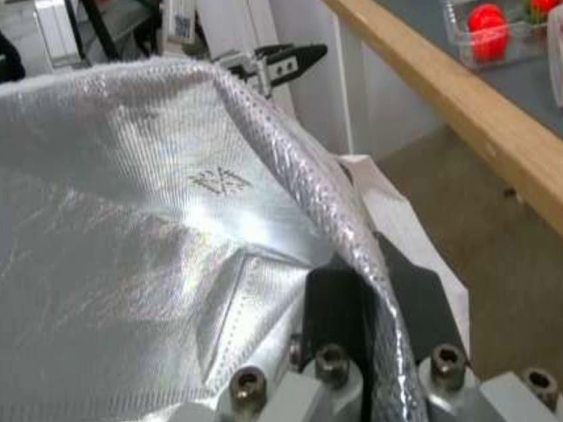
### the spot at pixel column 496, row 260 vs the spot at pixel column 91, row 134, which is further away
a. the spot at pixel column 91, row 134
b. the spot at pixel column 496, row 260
b. the spot at pixel column 496, row 260

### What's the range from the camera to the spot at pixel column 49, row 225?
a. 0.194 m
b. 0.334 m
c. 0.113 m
a. 0.194 m

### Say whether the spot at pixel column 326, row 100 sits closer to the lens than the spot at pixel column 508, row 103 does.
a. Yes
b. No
b. No

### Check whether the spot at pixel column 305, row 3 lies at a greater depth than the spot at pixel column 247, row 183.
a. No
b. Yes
b. Yes

